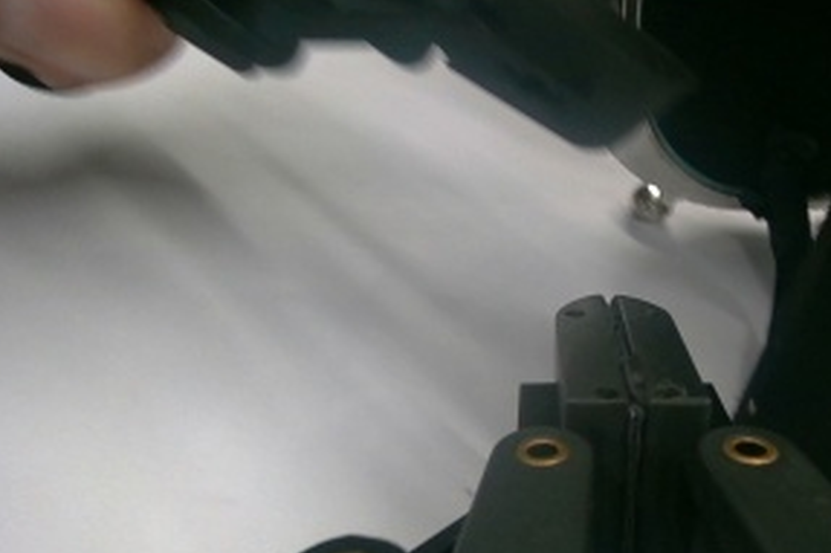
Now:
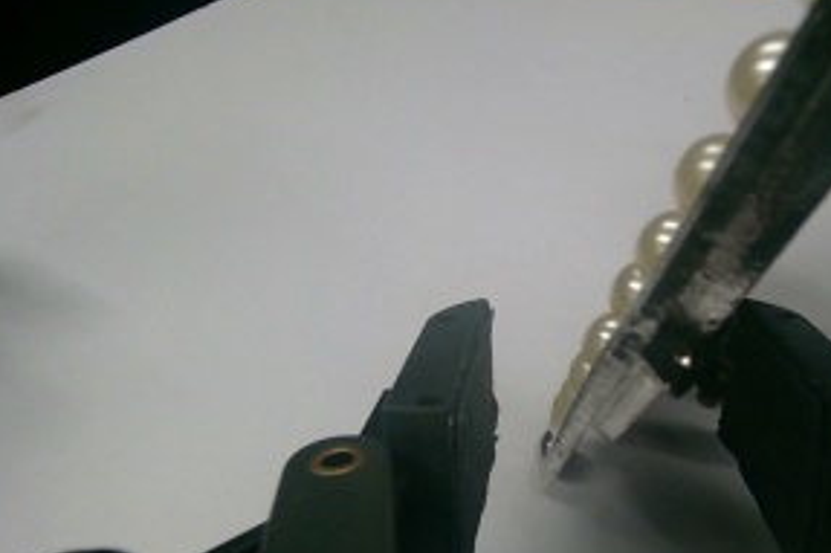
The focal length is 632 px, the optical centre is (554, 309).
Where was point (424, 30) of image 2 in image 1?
out of view
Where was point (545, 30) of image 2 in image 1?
out of view
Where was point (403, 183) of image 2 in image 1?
hidden
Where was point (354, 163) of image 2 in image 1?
out of view
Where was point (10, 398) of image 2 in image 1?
[60, 138]
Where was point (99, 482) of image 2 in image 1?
[158, 244]
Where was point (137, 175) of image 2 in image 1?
out of view
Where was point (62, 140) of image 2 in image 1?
out of view
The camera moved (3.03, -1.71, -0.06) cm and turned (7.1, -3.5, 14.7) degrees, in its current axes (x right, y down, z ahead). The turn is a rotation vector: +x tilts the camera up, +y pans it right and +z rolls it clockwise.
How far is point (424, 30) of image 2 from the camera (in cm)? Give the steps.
In image 1: out of view, so can't triangulate
Depth by eye ≈ 35.2 cm
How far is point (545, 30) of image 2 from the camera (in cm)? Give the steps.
In image 1: out of view, so can't triangulate
Depth by eye ≈ 33.2 cm
